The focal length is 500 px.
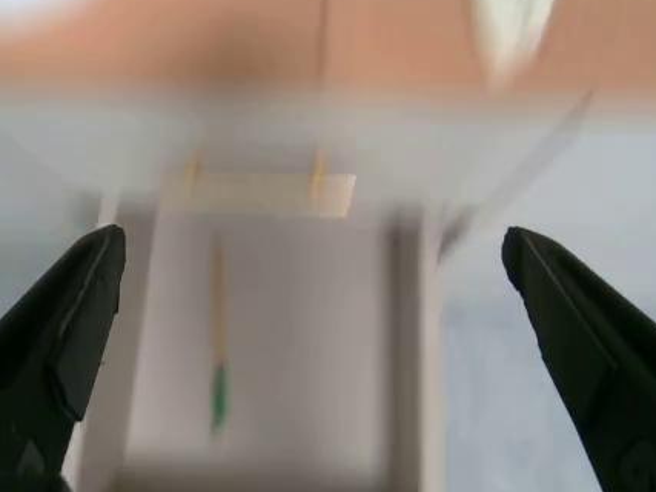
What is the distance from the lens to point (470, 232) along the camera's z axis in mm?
538

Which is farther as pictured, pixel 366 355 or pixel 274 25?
pixel 366 355

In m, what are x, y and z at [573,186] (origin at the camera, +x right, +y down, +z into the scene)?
(0.200, -0.048, 0.431)

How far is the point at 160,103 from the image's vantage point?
0.274 meters

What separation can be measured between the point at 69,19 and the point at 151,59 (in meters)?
0.052

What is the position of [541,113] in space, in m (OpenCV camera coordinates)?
(0.130, -0.081, 0.320)

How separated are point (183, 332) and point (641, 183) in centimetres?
50.3

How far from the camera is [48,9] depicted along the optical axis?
0.256 meters

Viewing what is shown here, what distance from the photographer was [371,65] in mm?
274

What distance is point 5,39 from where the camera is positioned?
263 mm

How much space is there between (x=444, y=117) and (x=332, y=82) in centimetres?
8.5

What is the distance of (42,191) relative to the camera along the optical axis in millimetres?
398

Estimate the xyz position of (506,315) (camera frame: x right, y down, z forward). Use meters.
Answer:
(0.347, 0.138, 1.020)

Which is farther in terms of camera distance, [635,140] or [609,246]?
[609,246]

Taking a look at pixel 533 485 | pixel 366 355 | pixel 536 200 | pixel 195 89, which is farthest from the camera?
pixel 533 485

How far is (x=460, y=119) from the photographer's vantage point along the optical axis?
1.057ft

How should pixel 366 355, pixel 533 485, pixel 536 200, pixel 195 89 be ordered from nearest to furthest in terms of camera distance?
pixel 195 89
pixel 536 200
pixel 366 355
pixel 533 485

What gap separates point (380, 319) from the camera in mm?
645

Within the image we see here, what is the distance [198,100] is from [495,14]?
6.50 inches

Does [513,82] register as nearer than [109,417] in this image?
Yes

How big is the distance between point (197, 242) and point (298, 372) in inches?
8.40

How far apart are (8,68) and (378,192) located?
280 mm

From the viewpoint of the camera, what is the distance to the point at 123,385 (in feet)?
1.879
